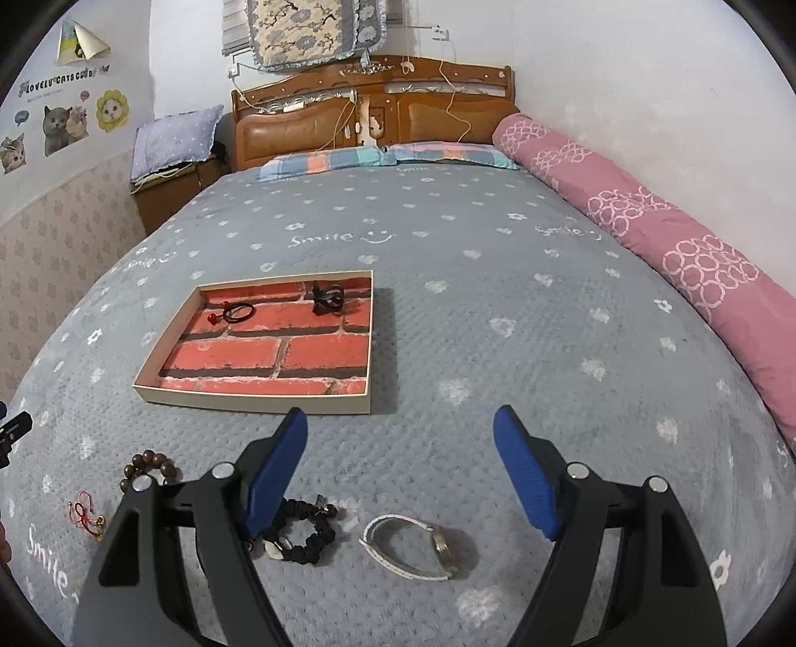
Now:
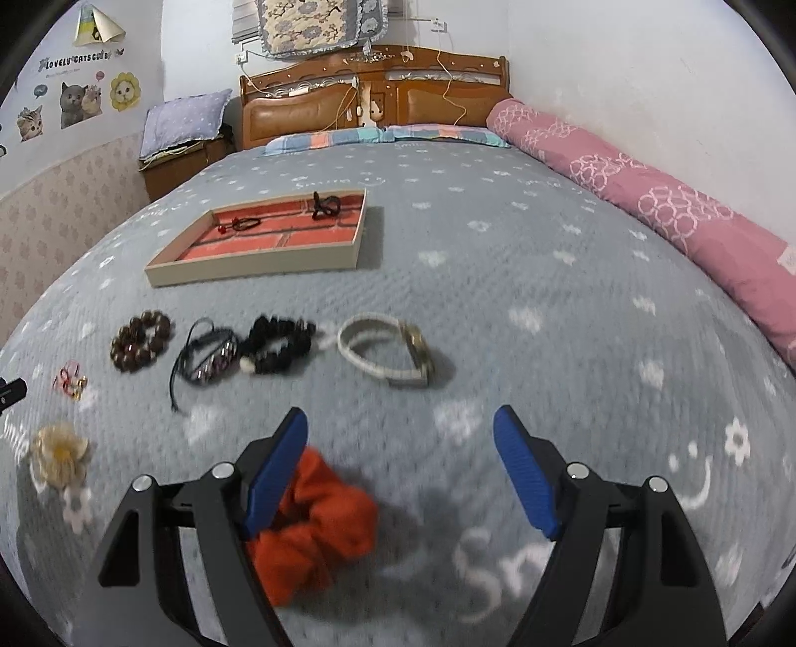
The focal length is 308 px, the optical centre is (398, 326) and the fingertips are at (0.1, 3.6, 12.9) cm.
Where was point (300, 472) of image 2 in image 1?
out of view
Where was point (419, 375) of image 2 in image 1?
[444, 576]
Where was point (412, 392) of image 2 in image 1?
[438, 583]
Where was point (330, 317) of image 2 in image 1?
[350, 490]
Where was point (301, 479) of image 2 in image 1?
out of view
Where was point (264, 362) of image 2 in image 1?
[292, 553]
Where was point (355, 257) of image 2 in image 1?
[370, 401]
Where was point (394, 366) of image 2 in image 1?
[420, 565]
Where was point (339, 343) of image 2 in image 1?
[365, 540]
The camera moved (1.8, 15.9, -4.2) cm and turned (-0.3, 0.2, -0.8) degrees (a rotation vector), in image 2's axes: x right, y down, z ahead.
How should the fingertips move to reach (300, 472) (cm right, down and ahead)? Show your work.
In image 1: out of view, so can't triangulate
Depth by eye: about 13.8 cm
Right of the camera: about -5.0 cm
Down from the camera: about 7.4 cm
Offset = (right, down, depth) - fingertips = (-5.0, 7.4, 13.8) - (0.1, 3.6, 12.9) = (-5.1, 3.8, 0.9) cm
Between the fingers? no
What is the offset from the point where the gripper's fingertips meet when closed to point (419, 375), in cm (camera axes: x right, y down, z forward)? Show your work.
In image 1: (444, 576)
Lens distortion: too large to triangulate
Depth by eye: about 21.9 cm
Right of the camera = (x - centre x) * depth / focal length = (419 - 398) * 21.9 / 308 = 1.5 cm
Down from the camera = (y - centre y) * depth / focal length = (375 - 326) * 21.9 / 308 = 3.5 cm
Offset = (right, down, depth) - fingertips = (1.5, 3.5, 21.9) - (0.1, 3.6, 12.9) = (1.4, -0.1, 9.0) cm
Between the fingers? no
